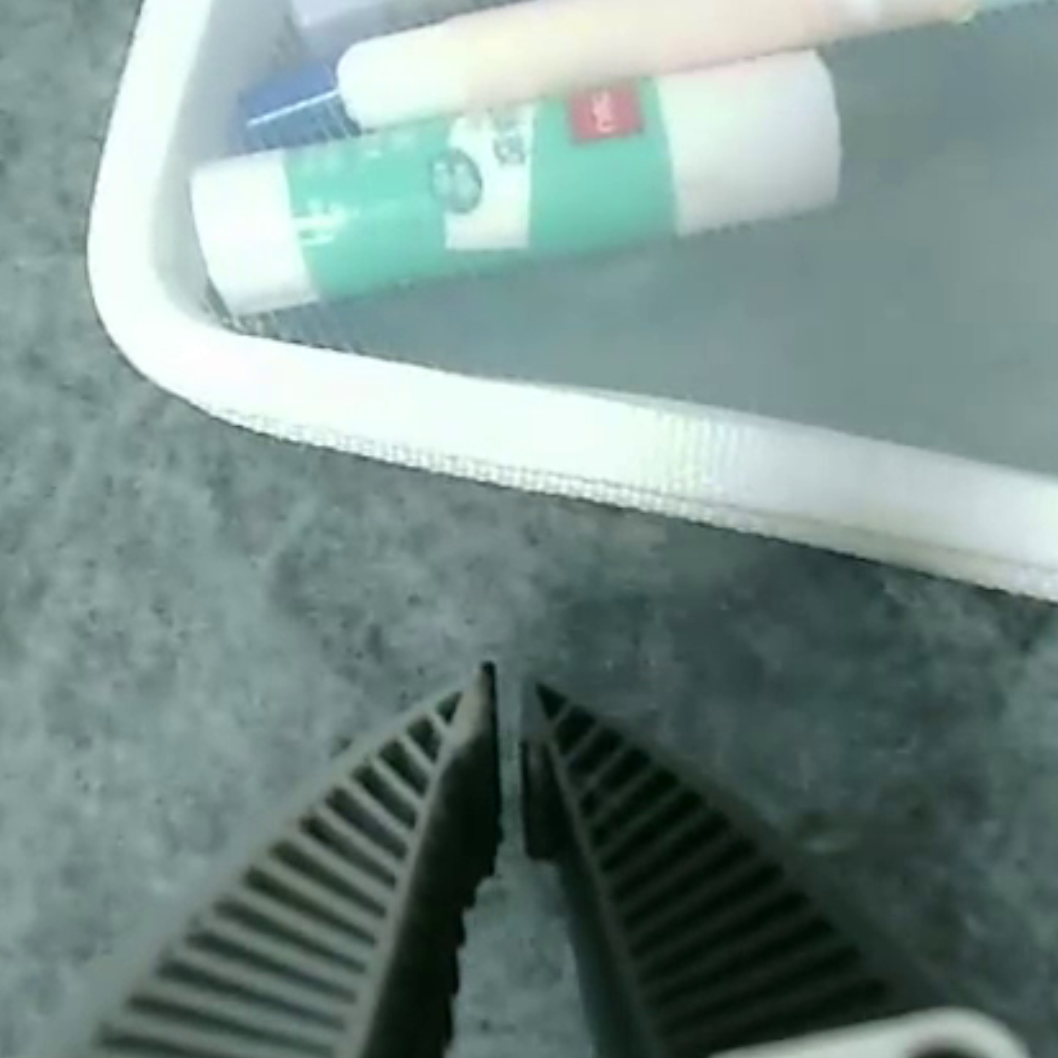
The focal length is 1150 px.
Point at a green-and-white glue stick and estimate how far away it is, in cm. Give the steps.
Pixel: (731, 144)
Endpoints: (201, 243), (836, 125)
Apparent size = sqrt((836 - 201)**2 + (243 - 125)**2) = 646 px
Real size ~ 8.7 cm
Depth = focal length * real size / apparent size = 1150 * 8.7 / 646 = 15.5 cm
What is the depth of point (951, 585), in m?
0.163
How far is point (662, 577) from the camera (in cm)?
16.3
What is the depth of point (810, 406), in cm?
16.9
